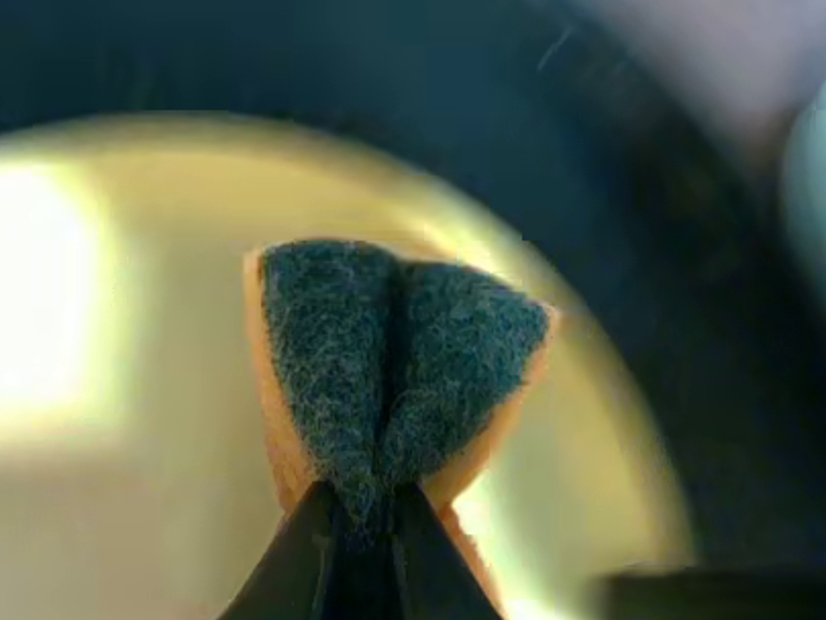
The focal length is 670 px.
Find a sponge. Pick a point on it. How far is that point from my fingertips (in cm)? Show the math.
Where the fingertips would meet: pixel (357, 517), depth ~ 9.5 cm
Sponge: pixel (396, 343), depth ~ 10.2 cm
Forward = object depth - fingertip depth = 10.2 - 9.5 = 0.7 cm
Right of the fingertips ~ 0.6 cm
Down from the fingertips ~ -2.4 cm
Total distance = sqrt(forward**2 + right**2 + down**2) = sqrt(0.7**2 + 0.6**2 + (-2.4)**2) = 2.6 cm
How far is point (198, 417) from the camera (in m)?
0.13
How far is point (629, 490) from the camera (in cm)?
17.1
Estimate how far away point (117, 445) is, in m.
0.12
